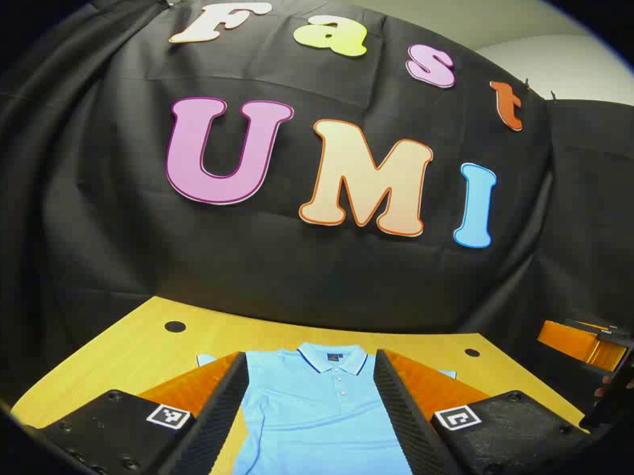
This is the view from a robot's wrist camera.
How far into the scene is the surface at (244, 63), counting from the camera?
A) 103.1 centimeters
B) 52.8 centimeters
B)
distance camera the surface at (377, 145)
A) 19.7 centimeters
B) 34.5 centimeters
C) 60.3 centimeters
C)
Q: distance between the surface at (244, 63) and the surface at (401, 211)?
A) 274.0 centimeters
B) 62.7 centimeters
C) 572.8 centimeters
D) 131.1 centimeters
B)
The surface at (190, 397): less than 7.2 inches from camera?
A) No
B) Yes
B)
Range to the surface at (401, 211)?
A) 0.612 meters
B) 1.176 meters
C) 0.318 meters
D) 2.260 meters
A)
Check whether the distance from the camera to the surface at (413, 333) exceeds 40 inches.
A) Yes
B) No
B)
